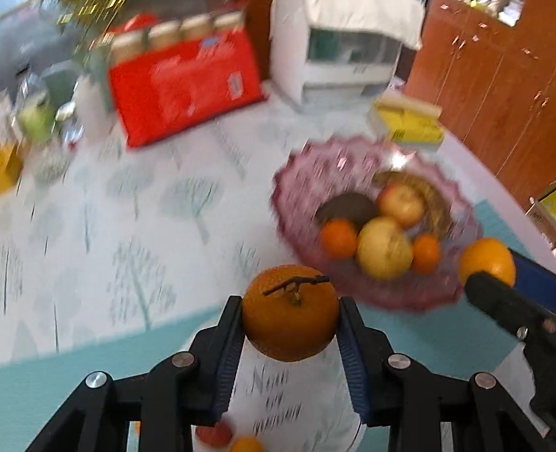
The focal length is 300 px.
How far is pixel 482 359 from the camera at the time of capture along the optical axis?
0.28m

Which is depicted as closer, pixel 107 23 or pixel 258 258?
pixel 258 258

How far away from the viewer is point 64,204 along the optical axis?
1.266 feet

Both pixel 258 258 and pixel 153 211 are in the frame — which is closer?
pixel 258 258

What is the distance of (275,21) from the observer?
499 mm

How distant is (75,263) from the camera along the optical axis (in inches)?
12.84

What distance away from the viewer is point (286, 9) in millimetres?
442

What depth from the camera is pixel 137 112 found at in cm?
42.5

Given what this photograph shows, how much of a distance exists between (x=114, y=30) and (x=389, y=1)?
51.2cm

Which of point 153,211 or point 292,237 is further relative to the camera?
point 153,211

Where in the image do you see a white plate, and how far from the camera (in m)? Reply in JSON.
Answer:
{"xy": [326, 434], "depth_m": 0.234}

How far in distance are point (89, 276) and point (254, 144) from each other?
33.6cm

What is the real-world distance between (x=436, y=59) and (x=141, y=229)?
2.23 metres

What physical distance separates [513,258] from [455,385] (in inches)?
3.94

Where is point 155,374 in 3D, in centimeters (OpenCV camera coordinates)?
(-3.4, 4.1, 6.9)

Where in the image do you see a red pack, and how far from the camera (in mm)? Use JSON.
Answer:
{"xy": [187, 83], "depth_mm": 452}

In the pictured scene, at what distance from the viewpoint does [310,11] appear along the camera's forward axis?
0.38 meters

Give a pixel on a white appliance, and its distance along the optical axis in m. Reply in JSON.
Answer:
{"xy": [346, 45], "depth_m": 0.485}

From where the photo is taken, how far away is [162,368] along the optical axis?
0.237 ft

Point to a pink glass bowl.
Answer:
(302, 174)

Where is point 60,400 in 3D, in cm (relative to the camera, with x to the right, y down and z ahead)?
(-24.3, 19.0, 21.6)
